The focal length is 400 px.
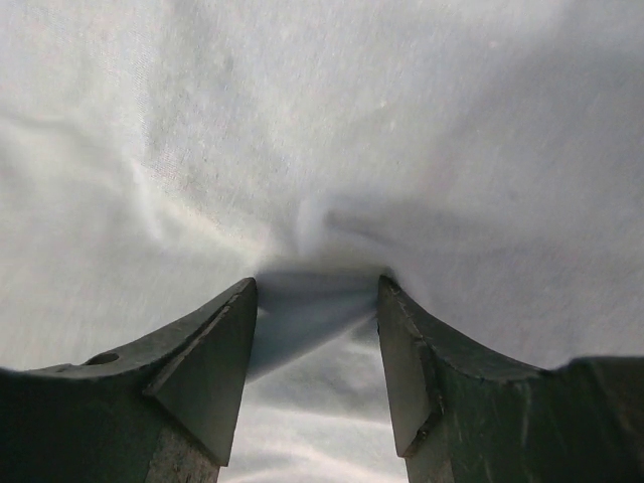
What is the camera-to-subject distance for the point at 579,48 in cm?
10.3

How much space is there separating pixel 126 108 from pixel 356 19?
88 mm

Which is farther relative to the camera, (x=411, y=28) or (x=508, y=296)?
(x=508, y=296)

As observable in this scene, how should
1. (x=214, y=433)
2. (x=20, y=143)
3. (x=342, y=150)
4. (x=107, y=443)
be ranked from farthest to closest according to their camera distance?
(x=20, y=143) > (x=342, y=150) > (x=214, y=433) > (x=107, y=443)

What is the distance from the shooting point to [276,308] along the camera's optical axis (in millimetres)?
163

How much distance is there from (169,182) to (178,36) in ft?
0.17

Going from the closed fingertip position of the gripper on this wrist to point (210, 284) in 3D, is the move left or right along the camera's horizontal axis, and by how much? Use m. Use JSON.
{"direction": "left", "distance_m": 0.046}

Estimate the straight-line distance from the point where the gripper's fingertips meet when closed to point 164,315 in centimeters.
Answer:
8.3

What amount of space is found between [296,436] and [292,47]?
0.18m

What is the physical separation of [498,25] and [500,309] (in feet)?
0.30

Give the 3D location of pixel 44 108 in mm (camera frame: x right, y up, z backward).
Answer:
(-109, 50, -150)

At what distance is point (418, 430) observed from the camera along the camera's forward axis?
0.08 metres

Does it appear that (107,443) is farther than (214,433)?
No

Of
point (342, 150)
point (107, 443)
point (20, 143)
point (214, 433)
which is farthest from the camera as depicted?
point (20, 143)

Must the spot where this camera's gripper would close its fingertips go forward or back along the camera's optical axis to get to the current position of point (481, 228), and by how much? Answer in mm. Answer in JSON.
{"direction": "back", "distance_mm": 18}

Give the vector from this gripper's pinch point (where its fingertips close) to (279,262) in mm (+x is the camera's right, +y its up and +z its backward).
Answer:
(-14, 10, -4)

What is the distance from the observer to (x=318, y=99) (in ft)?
0.41

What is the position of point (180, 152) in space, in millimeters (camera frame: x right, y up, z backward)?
(-55, 32, -145)

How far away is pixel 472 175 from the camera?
12.4cm

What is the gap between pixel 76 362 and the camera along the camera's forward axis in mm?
222

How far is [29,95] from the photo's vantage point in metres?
0.15

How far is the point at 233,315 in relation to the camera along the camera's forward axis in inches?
4.52

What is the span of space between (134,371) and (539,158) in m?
0.12

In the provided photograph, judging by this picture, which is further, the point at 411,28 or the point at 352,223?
the point at 352,223

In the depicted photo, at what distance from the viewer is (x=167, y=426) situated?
70mm

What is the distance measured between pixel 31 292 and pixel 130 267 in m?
0.07

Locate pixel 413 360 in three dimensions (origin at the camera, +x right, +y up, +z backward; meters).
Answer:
(0.018, -0.026, -0.084)
